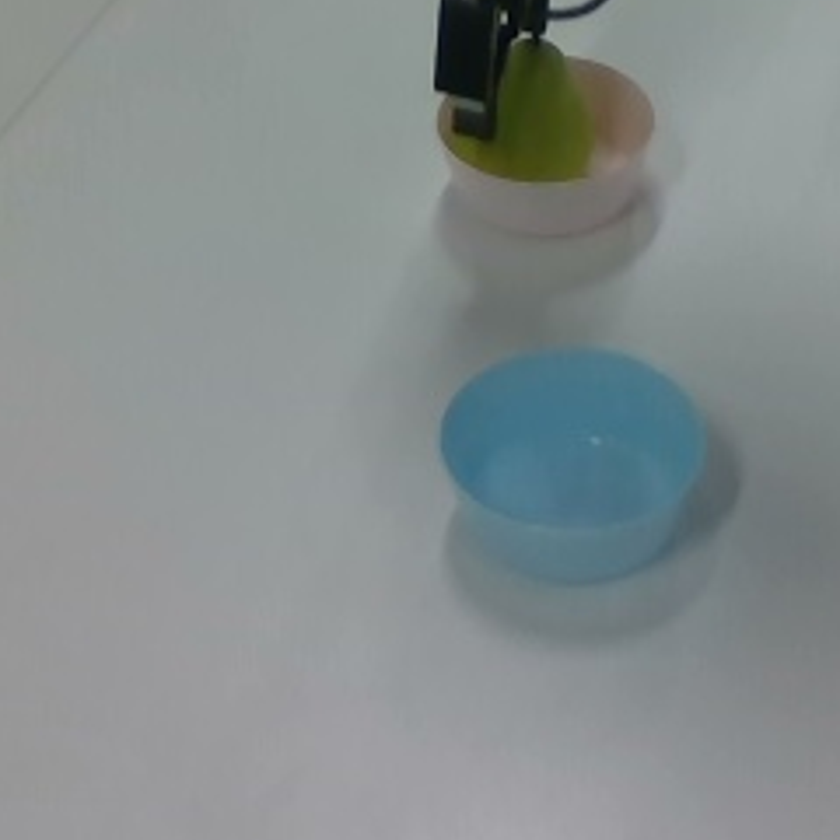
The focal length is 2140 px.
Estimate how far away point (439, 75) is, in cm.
101.9
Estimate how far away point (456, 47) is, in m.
1.01
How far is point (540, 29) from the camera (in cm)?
113.3
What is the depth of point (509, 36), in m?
1.03
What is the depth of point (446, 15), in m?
1.00
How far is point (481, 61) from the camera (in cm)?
100.6
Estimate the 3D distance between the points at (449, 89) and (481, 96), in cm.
1.7
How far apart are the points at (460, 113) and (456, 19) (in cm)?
7.0
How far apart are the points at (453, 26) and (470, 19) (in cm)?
1.0
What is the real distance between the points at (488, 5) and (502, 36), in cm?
4.4
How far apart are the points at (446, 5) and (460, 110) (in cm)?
7.3
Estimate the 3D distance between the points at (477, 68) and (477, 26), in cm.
2.3
